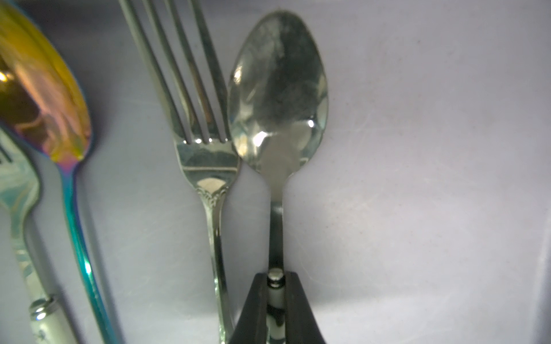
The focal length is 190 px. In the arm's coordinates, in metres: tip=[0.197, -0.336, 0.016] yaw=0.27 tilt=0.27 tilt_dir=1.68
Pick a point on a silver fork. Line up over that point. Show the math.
Silver fork: at (207, 155)
Going straight down, the gripper lands at: (275, 280)
Error right in the image ≈ -0.029 m
Error up in the image ≈ 0.058 m
Image right, in the arm's axes = (cos(yaw), sin(yaw)) = (cos(0.27), sin(0.27)) = (0.964, 0.267)
Image up, in the arm's axes = (-sin(yaw), cos(yaw)) = (-0.267, 0.964)
Move = error right · image right + error up · image up = -0.029 · (0.964, 0.267) + 0.058 · (-0.267, 0.964) = (-0.043, 0.048) m
New position = tip + move = (0.197, -0.336) + (-0.043, 0.048) = (0.154, -0.288) m
Distance to move = √((-0.043)² + 0.048²) = 0.064 m
Lined up to begin with (within 0.02 m)? 0.064 ≥ 0.02, so no
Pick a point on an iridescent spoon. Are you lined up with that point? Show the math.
Iridescent spoon: at (46, 128)
Going straight down, the gripper lands at: (275, 280)
Error right in the image ≈ -0.084 m
Error up in the image ≈ 0.069 m
Image right, in the arm's axes = (cos(yaw), sin(yaw)) = (cos(0.27), sin(0.27)) = (0.964, 0.267)
Image up, in the arm's axes = (-sin(yaw), cos(yaw)) = (-0.267, 0.964)
Move = error right · image right + error up · image up = -0.084 · (0.964, 0.267) + 0.069 · (-0.267, 0.964) = (-0.099, 0.044) m
New position = tip + move = (0.197, -0.336) + (-0.099, 0.044) = (0.098, -0.292) m
Distance to move = √((-0.099)² + 0.044²) = 0.108 m
Lined up (within 0.02 m)? 0.108 ≥ 0.02, so no
